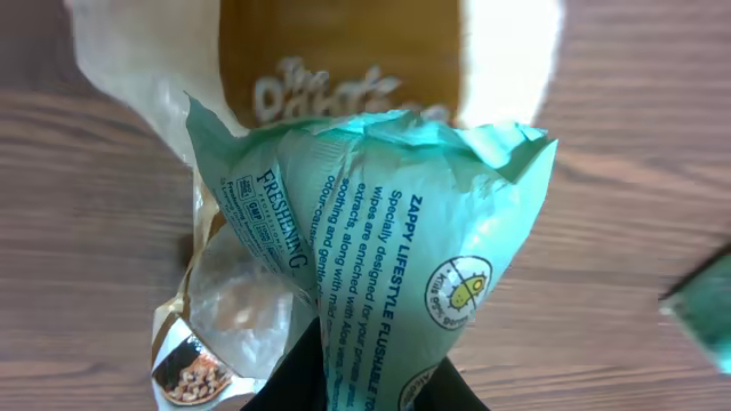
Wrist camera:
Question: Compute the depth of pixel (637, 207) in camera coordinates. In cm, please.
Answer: Approximately 19.6 centimetres

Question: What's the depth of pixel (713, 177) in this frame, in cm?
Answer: Approximately 19.0 centimetres

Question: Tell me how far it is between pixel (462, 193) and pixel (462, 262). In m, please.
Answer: Approximately 0.011 metres

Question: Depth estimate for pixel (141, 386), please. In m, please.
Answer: Approximately 0.237 metres

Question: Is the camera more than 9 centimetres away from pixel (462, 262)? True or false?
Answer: False

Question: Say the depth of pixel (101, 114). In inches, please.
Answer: Approximately 5.7 inches

